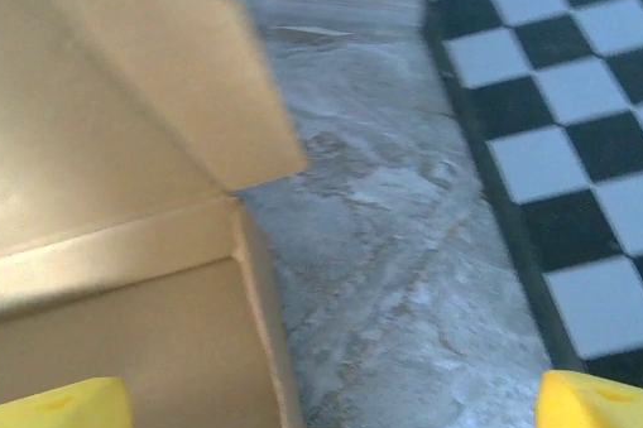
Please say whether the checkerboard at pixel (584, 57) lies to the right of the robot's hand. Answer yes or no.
Yes.

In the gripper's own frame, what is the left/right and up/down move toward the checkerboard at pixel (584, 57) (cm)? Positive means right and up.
14.9, 3.2

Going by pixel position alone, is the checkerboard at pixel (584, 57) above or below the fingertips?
Above.

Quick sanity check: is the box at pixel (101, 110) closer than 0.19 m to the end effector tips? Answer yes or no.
Yes.

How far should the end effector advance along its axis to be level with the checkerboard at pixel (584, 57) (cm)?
22.8

